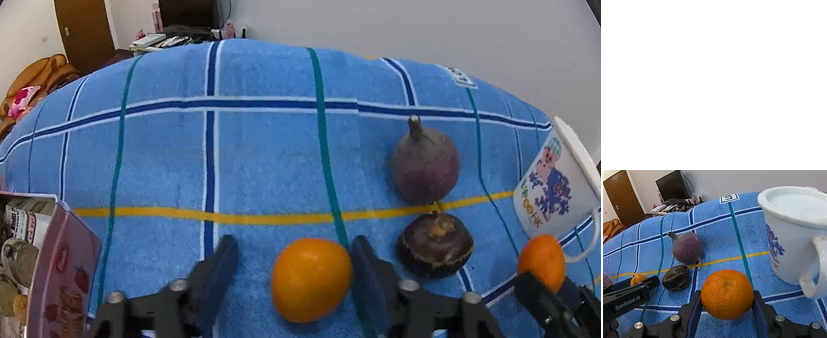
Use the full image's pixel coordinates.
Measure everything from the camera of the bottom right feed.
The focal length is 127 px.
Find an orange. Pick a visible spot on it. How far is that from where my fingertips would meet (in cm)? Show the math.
Where the fingertips would meet: pixel (727, 295), depth ≈ 12.9 cm
Orange: pixel (727, 294), depth ≈ 9.5 cm
Forward = object depth - fingertip depth = 9.5 - 12.9 = -3.4 cm
Right of the fingertips ≈ 0.0 cm
Down from the fingertips ≈ -1.0 cm
Straight-line distance = √(forward² + right² + down²) = √((-3.4)² + 0.0² + (-1.0)²) = 3.5 cm
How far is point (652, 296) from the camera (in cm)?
17.4
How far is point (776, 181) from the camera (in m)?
0.84
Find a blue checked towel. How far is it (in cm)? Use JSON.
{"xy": [814, 314], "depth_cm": 10.8}
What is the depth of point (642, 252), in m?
0.25
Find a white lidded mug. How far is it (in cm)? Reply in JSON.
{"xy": [803, 240], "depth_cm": 8.9}
